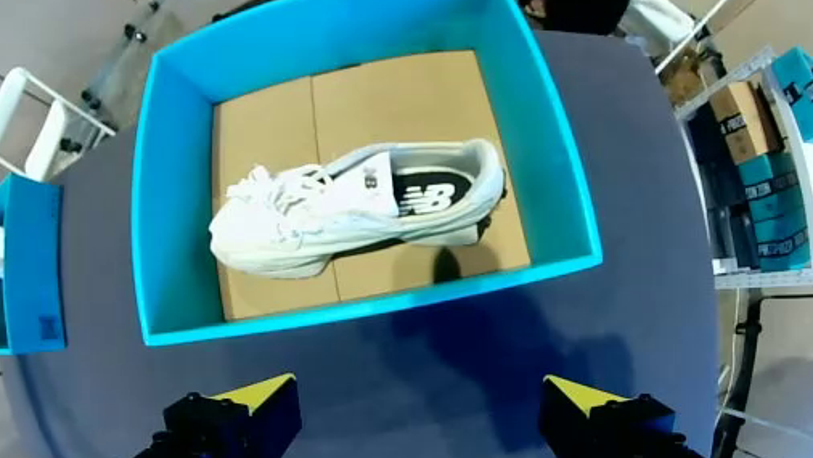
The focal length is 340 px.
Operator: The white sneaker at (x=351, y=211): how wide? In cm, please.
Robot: I'd estimate 8.2 cm.
